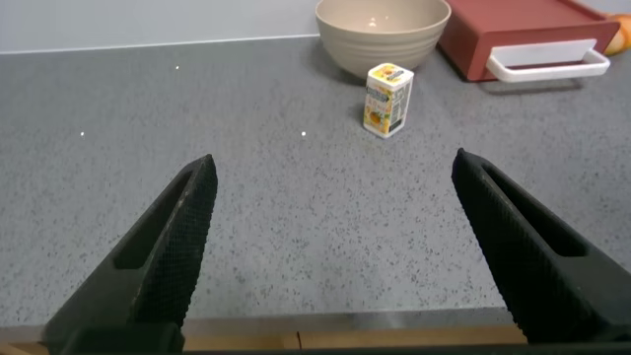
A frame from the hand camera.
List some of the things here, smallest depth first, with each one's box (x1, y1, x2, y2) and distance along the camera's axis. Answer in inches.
- small white yellow box: [364, 63, 414, 138]; 14.0 in
- beige ceramic bowl: [316, 0, 452, 78]; 16.4 in
- red box with white handle: [439, 0, 620, 82]; 17.5 in

